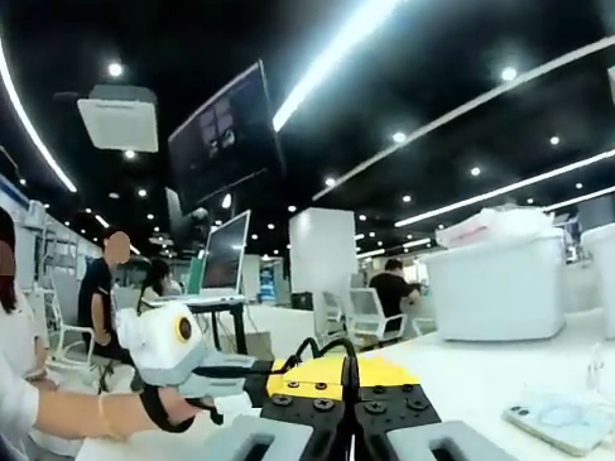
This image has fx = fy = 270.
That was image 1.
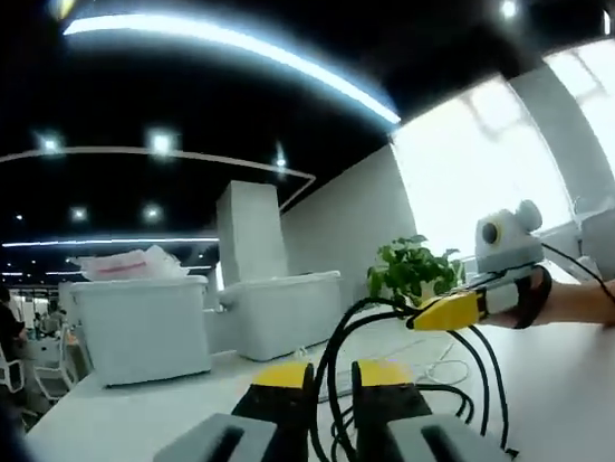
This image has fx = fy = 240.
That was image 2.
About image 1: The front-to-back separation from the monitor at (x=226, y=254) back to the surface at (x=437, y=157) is 2.95m.
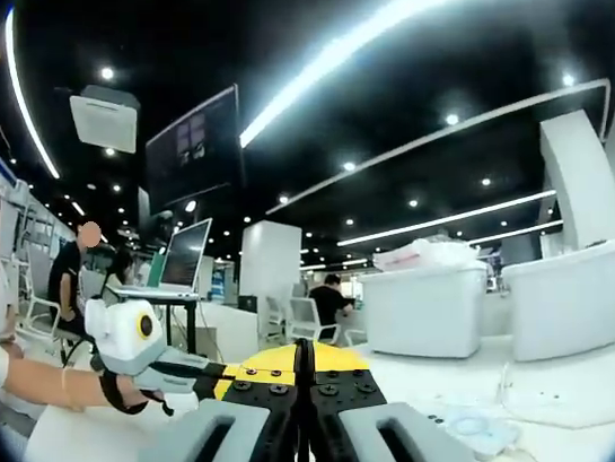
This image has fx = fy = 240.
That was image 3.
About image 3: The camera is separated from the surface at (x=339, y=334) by 2.72m.
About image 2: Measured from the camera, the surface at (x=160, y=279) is 0.52m away.
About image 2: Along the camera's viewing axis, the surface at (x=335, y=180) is 3.73m out.
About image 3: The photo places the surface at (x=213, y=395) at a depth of 0.17m.
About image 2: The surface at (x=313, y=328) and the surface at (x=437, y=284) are 0.50m apart.
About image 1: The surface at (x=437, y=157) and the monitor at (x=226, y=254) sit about 3.95m from each other.
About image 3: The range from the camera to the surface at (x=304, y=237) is 5.99m.
